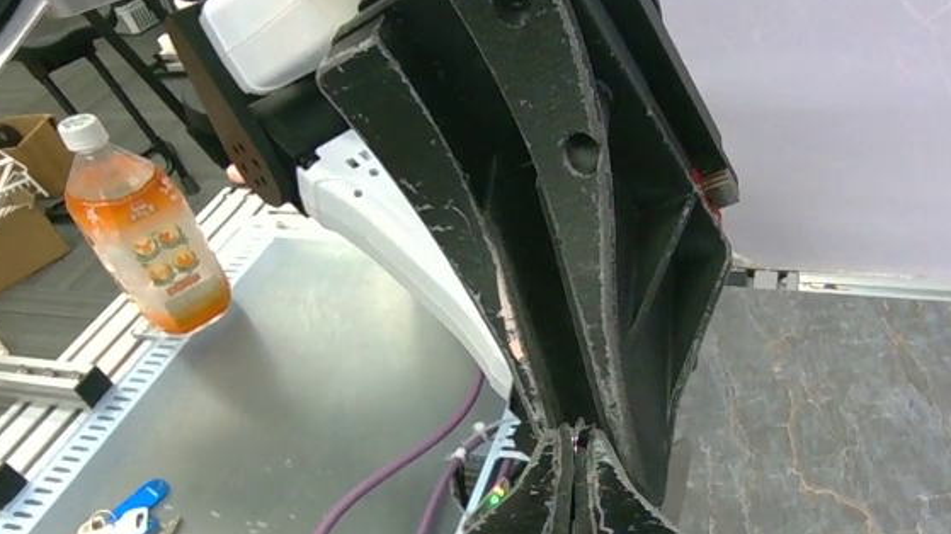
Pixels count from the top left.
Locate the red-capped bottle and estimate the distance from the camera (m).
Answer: red-capped bottle not found
0.037 m of clearance, enough for the bottle?
Answer: no
